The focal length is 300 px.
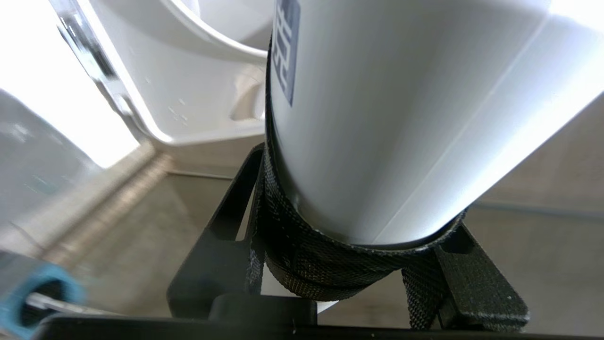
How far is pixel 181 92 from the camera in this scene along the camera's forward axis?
307 mm

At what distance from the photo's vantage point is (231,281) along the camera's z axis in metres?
0.070

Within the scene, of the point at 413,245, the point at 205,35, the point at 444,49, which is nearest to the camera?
the point at 444,49

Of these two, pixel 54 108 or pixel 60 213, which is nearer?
pixel 54 108

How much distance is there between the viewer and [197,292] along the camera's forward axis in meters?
0.067

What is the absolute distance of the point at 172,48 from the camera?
27.8 cm

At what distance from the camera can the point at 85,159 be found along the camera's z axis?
31.8 centimetres

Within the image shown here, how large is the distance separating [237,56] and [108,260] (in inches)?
26.61

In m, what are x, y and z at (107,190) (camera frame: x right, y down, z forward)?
(-0.488, 0.050, 0.761)

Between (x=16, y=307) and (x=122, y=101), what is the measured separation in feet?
1.339

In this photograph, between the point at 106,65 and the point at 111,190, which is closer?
the point at 106,65

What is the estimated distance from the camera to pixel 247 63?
0.898 feet

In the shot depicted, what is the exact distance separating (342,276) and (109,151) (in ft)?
1.136

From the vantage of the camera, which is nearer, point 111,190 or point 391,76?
point 391,76

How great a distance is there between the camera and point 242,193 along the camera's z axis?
0.096 m

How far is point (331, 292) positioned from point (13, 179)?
1.029 feet

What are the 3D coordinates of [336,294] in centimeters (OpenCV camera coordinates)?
(1.2, 4.2, 10.2)

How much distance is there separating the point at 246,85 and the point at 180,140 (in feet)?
0.379

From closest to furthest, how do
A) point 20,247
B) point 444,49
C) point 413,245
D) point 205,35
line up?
point 444,49 → point 413,245 → point 205,35 → point 20,247

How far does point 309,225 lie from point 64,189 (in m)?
0.332

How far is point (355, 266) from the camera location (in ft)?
0.265

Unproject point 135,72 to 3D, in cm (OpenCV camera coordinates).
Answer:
(-16.6, -9.9, 30.1)

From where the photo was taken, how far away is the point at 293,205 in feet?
0.245
